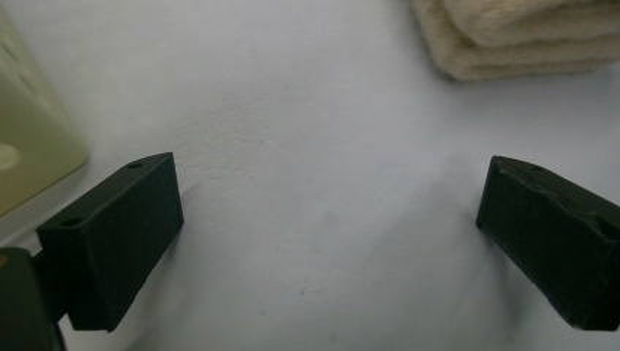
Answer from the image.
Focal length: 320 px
[request] Can you tell how far pixel <69, 27> is from the camera?
[reply] Estimated at 129 mm.
[request] Is the distance from the camera to pixel <473, 278> smaller than the distance from the camera to pixel <323, 56>?
[reply] yes
[request] What depth would a depth sensor at the camera report for pixel <512, 319>?
[reply] Roughly 87 mm from the viewpoint.
[request] 240 mm: is pixel <240, 117> farther than that from the camera?
[reply] no
[request] depth from camera for pixel <233, 252>
[reply] 94 mm.
[request] Find the distance between pixel <418, 174> and the camera.
[reply] Somewhere near 105 mm.
